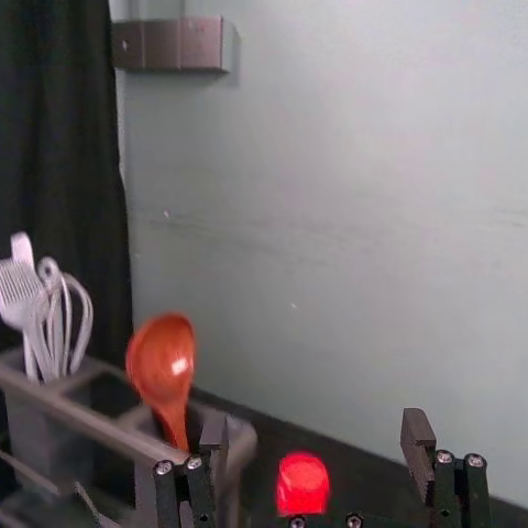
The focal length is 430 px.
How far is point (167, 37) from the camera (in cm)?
80.7
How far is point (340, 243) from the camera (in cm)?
80.9
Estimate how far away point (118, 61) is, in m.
0.876
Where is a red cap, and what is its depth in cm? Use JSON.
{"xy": [303, 484], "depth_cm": 25.1}
